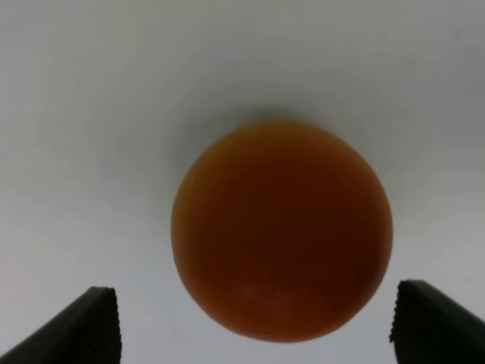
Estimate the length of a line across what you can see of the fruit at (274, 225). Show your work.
Actual size ~ 5.9 cm
Endpoints: (202, 153), (359, 310)
Size in the image = sqrt((359 - 202)**2 + (310 - 153)**2) = 222 px
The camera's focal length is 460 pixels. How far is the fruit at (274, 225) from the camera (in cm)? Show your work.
Distance = focal length * actual size / size in the image = 460 * 5.9 / 222 = 12.2 cm
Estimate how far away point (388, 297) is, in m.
0.171
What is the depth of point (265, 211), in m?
0.111
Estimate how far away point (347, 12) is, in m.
0.133
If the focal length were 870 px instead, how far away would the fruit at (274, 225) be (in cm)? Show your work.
Distance = focal length * actual size / size in the image = 870 * 5.9 / 222 = 23.1 cm
